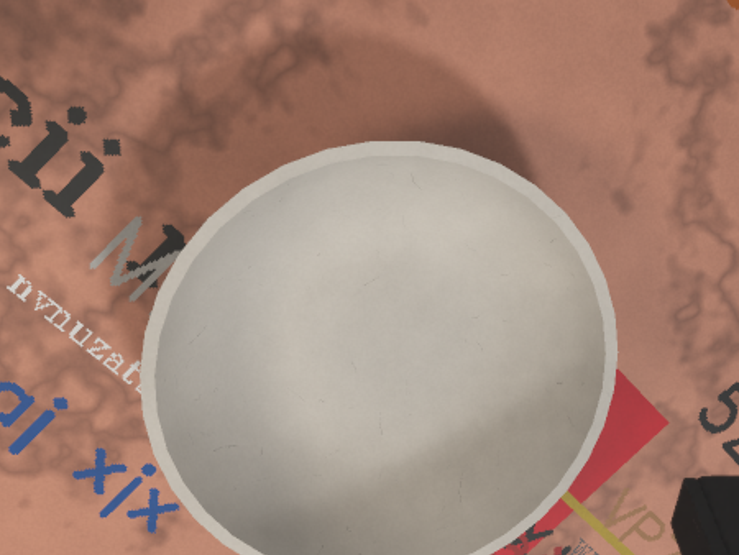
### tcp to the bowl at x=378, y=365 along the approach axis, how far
~8.4 cm

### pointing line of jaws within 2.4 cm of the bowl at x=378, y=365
no

